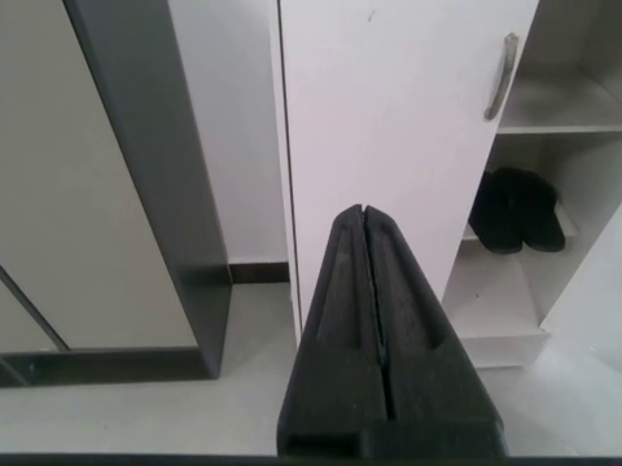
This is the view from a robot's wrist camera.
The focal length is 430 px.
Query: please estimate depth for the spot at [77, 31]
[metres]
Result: Depth: 0.382 metres.
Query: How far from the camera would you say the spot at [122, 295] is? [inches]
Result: It's roughly 25.7 inches from the lens.
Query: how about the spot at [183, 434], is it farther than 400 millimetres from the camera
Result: yes
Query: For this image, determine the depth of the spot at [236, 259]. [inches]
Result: Depth: 39.5 inches.
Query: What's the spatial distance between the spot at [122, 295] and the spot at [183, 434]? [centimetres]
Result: It comes to 32.5 centimetres.
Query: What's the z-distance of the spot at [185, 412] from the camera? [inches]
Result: Its depth is about 32.7 inches.
